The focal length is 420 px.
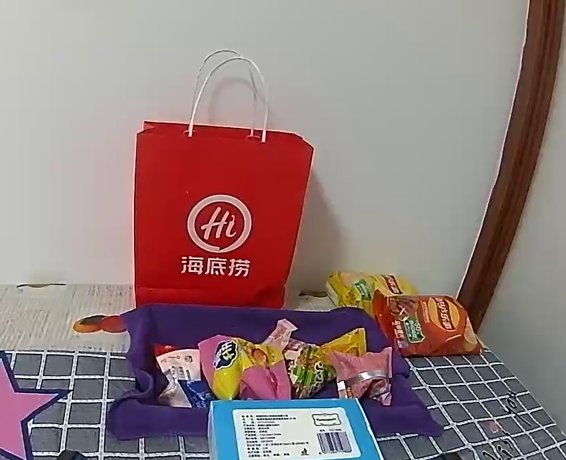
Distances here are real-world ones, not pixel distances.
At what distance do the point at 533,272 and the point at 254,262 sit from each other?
572 millimetres

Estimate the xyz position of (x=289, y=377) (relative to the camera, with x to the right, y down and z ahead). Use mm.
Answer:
(8, 174, 468)

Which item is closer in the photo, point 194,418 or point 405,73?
point 194,418

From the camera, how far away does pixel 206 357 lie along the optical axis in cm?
45.7

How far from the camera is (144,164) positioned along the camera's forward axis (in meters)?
0.501

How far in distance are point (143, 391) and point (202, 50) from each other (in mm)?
480

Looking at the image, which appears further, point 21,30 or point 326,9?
point 326,9

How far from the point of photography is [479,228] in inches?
33.57

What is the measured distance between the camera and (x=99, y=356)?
474mm

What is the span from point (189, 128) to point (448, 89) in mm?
470

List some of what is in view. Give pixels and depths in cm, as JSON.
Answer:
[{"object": "blue box", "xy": [292, 449], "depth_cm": 32.9}, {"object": "orange chip bag", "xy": [426, 326], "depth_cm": 61.7}, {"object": "purple tray", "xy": [165, 420], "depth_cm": 37.5}, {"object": "yellow bag", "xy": [355, 287], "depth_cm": 68.2}, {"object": "red paper bag", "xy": [223, 221], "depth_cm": 55.6}]

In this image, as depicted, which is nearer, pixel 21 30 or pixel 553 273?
pixel 21 30

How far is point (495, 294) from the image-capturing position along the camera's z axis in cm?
84.1

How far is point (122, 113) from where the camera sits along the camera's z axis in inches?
22.74

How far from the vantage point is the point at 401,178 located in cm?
75.2

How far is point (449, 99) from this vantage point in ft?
2.352

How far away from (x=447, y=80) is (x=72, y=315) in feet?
2.475

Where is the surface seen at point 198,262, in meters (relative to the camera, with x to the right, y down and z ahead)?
(-0.118, 0.044, 0.574)
